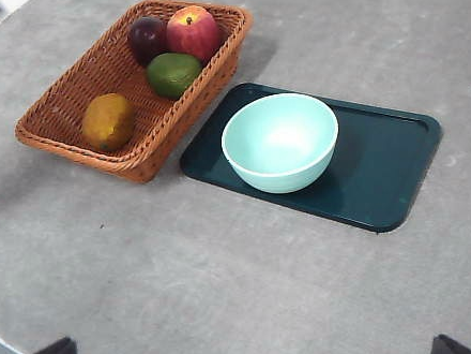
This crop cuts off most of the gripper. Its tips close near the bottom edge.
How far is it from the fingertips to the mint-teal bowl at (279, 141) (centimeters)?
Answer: about 44.4 centimeters
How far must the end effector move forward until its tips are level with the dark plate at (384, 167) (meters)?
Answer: about 0.402 meters
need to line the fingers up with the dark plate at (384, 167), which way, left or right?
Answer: right
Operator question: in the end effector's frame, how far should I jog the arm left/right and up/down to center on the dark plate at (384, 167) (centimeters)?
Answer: right 13.9 centimeters, then down 4.7 centimeters
